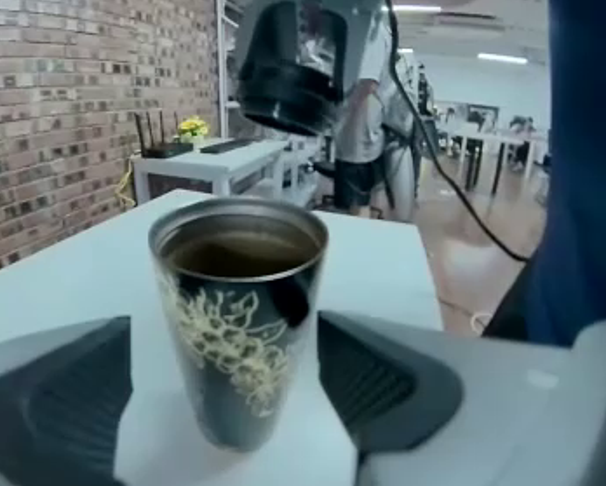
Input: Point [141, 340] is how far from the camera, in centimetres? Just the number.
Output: 24.0
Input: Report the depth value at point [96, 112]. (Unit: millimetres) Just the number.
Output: 789
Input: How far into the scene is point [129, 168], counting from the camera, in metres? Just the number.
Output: 1.060
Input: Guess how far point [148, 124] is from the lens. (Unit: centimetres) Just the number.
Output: 109.9
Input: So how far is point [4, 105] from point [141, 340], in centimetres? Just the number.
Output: 98.1
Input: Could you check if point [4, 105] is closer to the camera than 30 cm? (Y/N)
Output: N
